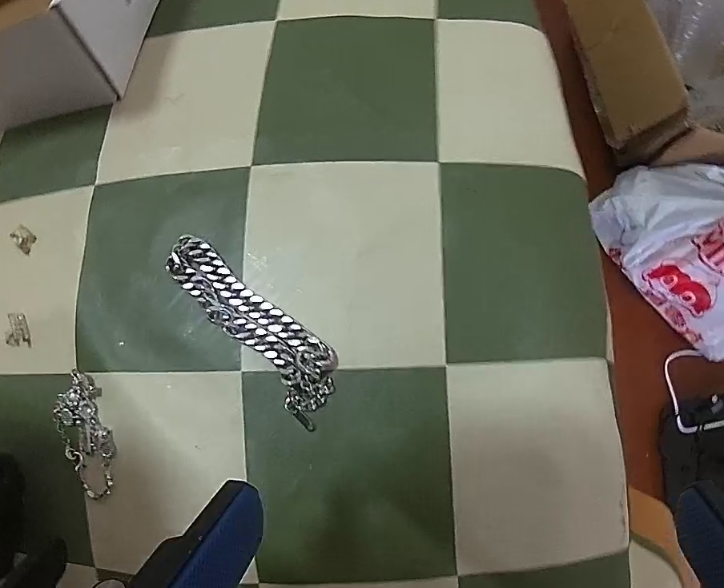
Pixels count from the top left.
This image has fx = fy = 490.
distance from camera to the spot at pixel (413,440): 16.4 centimetres.
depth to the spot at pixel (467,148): 18.6 centimetres.
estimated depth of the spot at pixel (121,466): 16.5 centimetres.
